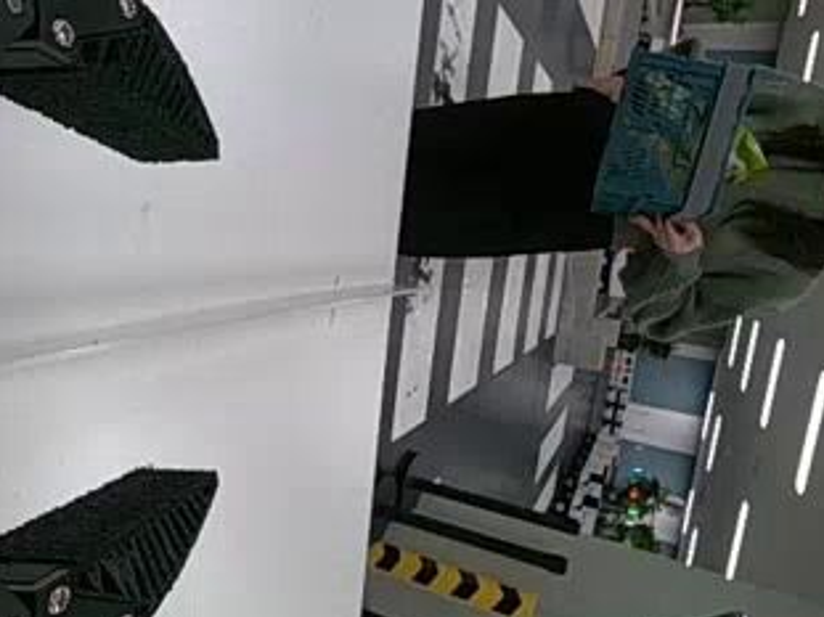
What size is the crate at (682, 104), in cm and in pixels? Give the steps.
True size ≈ 21.0 cm
Opposite edges: (651, 213), (693, 63)
Size in pixels = sqrt((693 - 651)^2 + (213 - 63)^2) = 156 px
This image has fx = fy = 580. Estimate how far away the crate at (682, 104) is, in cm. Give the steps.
Distance = focal length * true size / size in pixels = 580 * 21.0 / 156 = 78.1 cm
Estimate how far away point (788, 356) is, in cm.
717.3
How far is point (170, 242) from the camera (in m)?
0.401
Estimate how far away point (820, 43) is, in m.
8.286
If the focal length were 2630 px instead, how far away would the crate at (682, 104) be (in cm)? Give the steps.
Distance = focal length * true size / size in pixels = 2630 * 21.0 / 156 = 354.0 cm
